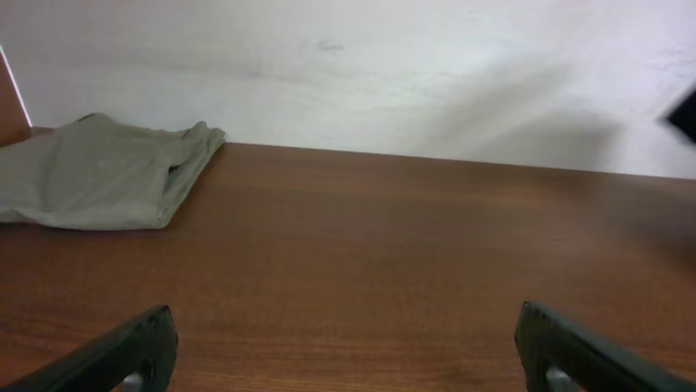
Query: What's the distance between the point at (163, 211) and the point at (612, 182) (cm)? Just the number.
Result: 69.9
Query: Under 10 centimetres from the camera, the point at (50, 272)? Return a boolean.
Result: False
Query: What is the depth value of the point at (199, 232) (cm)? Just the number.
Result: 39.9
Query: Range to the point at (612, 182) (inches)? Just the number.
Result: 23.8
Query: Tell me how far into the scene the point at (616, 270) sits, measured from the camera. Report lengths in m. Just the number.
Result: 0.398
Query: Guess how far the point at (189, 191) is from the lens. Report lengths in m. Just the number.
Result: 0.474
